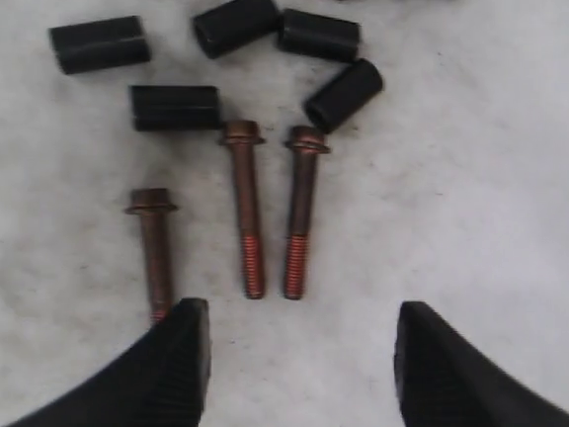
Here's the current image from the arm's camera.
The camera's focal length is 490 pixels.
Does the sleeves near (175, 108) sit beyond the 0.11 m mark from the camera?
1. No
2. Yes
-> 2
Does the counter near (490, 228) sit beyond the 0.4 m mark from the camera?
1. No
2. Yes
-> 1
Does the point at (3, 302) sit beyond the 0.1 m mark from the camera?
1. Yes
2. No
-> 1
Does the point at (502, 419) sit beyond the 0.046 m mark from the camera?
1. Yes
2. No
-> 1
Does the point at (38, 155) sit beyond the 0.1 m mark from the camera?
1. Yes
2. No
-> 1
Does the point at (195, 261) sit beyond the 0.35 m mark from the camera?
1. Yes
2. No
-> 2
